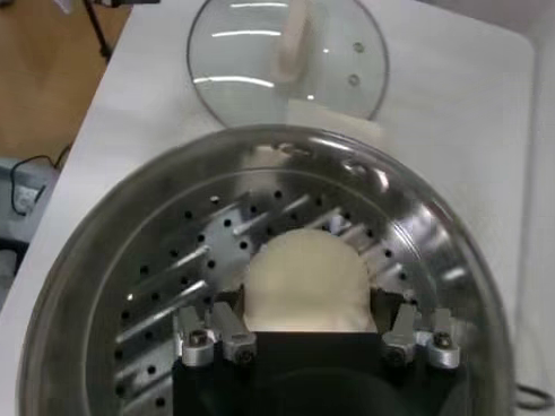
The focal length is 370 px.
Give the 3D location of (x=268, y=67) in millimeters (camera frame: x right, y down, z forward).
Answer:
(-12, -199, 525)

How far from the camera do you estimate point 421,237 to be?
29.5 centimetres

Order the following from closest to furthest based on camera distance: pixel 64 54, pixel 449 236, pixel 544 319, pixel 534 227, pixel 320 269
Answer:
pixel 320 269
pixel 449 236
pixel 544 319
pixel 534 227
pixel 64 54

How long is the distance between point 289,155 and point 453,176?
32.4cm

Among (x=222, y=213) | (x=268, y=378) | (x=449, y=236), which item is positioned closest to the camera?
(x=268, y=378)

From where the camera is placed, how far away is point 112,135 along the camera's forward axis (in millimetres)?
483

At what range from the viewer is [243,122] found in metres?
0.498

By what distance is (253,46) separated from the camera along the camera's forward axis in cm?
53.3

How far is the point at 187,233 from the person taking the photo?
30.9 centimetres

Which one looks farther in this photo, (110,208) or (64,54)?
(64,54)

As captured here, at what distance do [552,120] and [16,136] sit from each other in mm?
1429

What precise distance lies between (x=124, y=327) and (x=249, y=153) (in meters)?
0.164

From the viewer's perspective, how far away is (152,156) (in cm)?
47.8

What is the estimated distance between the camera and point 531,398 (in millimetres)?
421

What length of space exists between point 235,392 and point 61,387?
0.171m

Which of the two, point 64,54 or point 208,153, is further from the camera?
point 64,54

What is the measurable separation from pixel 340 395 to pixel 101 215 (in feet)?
0.604

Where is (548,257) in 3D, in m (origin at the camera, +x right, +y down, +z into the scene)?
(0.343, 0.062, 0.451)

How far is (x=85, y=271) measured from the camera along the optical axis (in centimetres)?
25.2

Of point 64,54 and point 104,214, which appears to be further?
point 64,54

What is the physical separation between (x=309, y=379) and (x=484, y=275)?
16.6cm

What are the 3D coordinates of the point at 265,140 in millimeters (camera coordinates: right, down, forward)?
(-9, -48, 266)

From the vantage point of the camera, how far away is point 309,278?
221 mm
